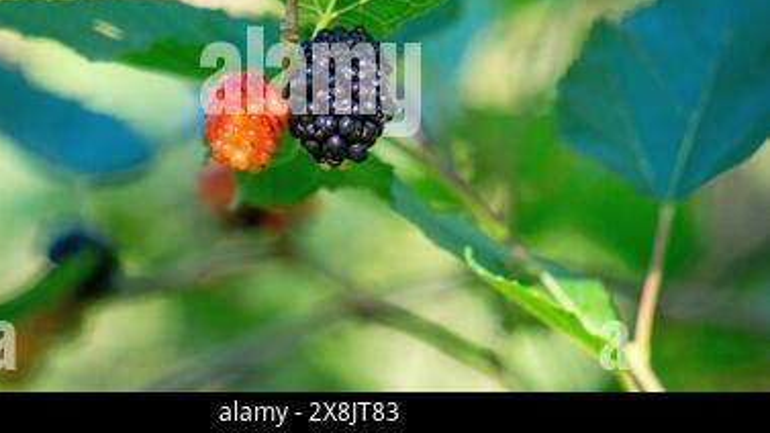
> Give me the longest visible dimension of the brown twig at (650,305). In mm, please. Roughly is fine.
23 mm.
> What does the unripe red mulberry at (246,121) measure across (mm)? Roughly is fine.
9 mm.
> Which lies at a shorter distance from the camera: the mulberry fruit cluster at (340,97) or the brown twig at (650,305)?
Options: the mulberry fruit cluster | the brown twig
the mulberry fruit cluster
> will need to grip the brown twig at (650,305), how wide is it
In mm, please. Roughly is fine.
2 mm.
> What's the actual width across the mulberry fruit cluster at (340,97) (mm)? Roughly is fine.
12 mm.
